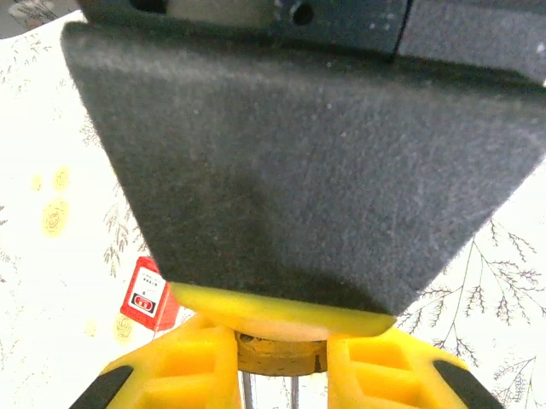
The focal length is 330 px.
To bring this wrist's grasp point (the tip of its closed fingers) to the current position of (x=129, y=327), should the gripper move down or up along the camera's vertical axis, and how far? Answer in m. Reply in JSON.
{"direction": "down", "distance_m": 0.065}

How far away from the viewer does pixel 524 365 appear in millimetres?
173

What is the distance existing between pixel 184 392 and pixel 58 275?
1.034ft

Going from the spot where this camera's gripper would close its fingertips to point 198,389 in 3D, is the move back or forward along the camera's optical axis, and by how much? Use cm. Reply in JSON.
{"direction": "back", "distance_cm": 3.6}

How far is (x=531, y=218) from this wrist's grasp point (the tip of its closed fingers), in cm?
17.2

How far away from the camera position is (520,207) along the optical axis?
189 millimetres

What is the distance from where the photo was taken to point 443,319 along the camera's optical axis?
0.624 feet

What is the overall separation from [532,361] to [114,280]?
295mm

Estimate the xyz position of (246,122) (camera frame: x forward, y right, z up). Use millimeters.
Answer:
(37, -3, 9)

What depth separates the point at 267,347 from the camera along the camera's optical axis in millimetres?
83

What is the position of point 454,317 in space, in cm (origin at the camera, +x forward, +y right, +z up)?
(18.9, 10.2, -6.4)

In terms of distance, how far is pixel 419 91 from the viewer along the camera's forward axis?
3.4 cm

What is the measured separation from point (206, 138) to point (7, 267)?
0.409m

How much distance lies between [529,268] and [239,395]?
0.610 ft

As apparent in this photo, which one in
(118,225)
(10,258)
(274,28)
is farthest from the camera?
(10,258)

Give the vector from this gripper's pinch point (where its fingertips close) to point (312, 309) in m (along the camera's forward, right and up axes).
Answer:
(-0.042, 0.004, 0.018)

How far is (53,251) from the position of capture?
0.319 metres

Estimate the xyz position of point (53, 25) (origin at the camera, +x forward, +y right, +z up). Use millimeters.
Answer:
(408, -276, 223)

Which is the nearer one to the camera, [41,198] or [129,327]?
[129,327]

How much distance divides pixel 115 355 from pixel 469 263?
0.881 feet

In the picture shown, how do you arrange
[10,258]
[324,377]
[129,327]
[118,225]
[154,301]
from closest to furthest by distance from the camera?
[324,377], [154,301], [129,327], [118,225], [10,258]

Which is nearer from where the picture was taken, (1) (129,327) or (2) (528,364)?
(2) (528,364)

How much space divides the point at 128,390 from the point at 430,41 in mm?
69

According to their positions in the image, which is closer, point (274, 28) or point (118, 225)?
point (274, 28)

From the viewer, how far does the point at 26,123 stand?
38.3 centimetres

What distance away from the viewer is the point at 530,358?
0.566 feet

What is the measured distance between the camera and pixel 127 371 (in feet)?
0.206
